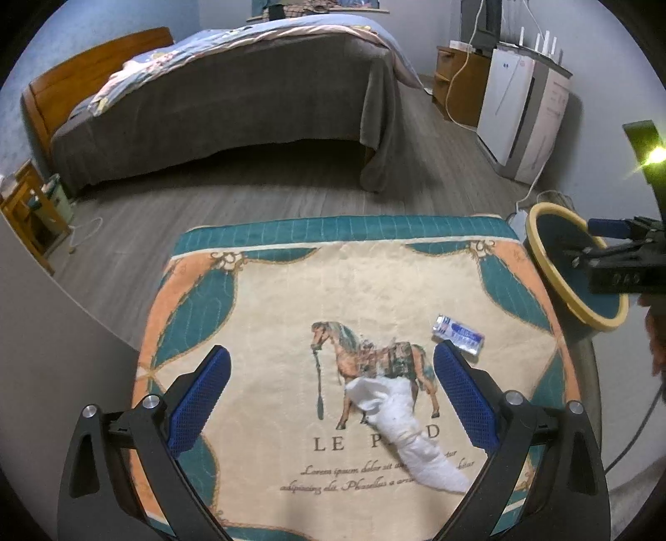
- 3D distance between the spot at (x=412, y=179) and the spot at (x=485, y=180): 33.2 cm.
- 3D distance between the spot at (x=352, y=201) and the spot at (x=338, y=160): 25.8 cm.
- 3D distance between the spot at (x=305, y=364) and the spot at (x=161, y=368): 16.0 cm.
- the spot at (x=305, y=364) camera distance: 23.2 cm.
